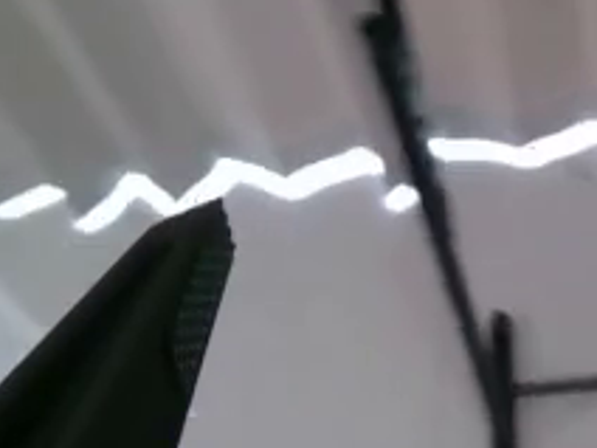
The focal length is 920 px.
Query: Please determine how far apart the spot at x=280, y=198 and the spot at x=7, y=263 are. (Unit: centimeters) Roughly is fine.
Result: Estimated: 46 centimeters.
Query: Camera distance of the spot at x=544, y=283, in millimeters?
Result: Depth: 1341 millimeters.
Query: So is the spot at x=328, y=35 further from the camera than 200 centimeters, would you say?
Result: no
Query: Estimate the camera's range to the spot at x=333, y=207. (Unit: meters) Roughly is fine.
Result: 1.53 meters from the camera.
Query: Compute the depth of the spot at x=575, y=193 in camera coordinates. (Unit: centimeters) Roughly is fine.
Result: About 141 centimeters from the camera.
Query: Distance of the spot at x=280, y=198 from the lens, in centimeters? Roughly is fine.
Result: Its depth is about 157 centimeters.
